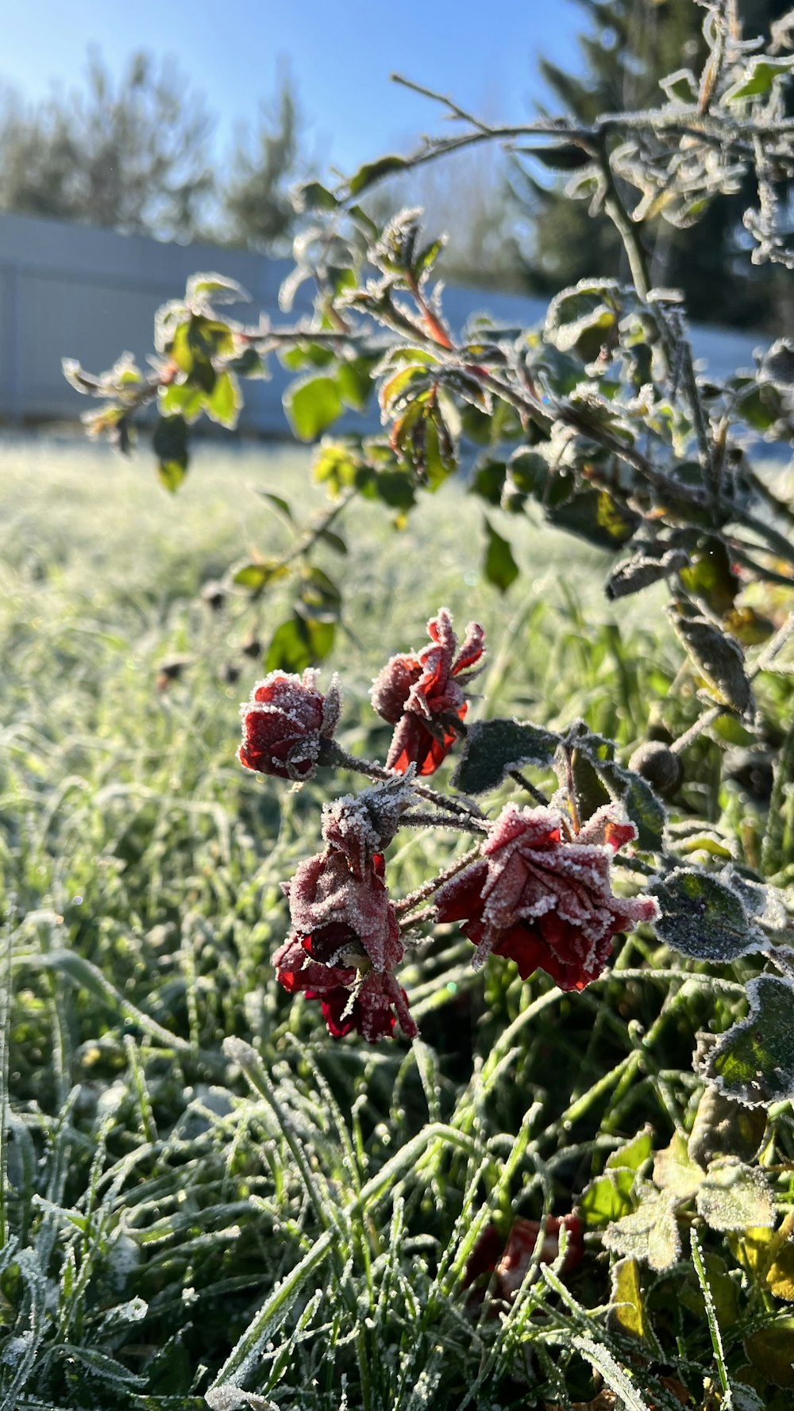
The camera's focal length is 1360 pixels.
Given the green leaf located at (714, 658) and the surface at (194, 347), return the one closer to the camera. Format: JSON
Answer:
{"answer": "green leaf located at (714, 658)"}
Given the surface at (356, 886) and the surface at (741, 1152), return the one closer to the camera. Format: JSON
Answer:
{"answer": "surface at (356, 886)"}
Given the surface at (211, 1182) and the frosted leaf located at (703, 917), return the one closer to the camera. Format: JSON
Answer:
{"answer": "frosted leaf located at (703, 917)"}
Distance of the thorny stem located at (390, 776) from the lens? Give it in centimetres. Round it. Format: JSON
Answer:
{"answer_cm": 31}
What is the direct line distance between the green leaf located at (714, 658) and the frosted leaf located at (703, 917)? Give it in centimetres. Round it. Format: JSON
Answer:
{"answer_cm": 11}
